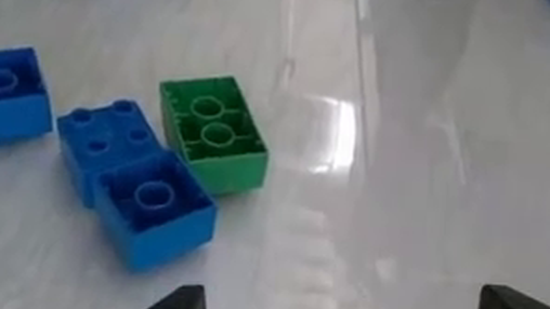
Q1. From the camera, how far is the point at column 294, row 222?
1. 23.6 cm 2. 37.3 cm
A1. 1.

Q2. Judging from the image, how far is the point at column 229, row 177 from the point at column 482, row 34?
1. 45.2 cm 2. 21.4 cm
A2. 2.

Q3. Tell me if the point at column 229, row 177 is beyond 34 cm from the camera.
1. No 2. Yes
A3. 1.

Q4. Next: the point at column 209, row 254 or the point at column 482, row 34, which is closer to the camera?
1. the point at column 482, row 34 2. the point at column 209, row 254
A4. 2.

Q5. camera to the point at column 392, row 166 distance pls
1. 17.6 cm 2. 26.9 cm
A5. 2.

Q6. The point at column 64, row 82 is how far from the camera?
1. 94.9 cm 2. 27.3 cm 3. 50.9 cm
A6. 2.

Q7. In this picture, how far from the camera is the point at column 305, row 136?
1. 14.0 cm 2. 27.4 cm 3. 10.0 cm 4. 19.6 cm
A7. 2.

